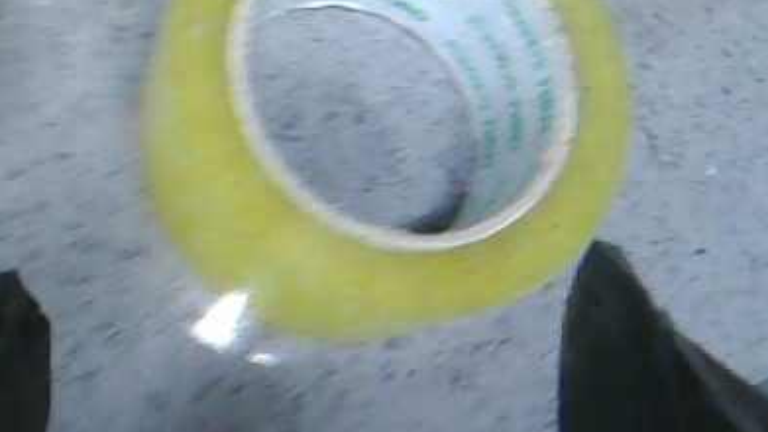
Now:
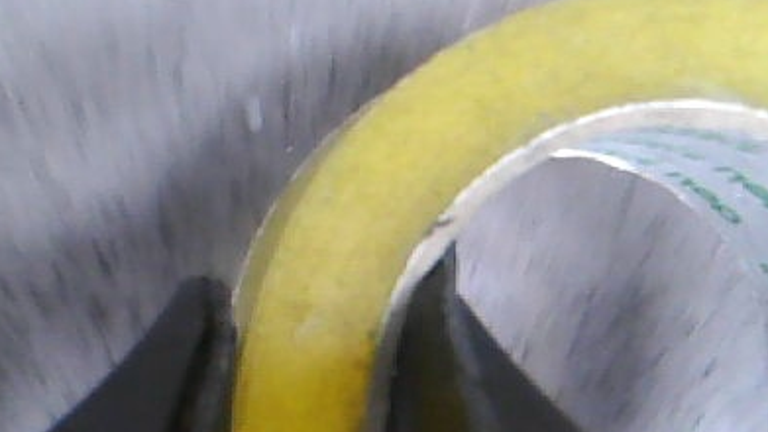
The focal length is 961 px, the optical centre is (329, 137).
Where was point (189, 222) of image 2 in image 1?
out of view
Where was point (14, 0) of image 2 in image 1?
out of view
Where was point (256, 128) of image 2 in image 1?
out of view
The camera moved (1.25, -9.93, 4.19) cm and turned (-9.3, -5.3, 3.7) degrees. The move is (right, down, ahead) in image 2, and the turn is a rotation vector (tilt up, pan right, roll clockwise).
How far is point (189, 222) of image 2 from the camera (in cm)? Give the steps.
Same point in image 1: out of view, so can't triangulate
Depth by eye ≈ 21.0 cm
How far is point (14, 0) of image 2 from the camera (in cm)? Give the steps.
Same point in image 1: out of view, so can't triangulate
Depth by eye ≈ 21.1 cm
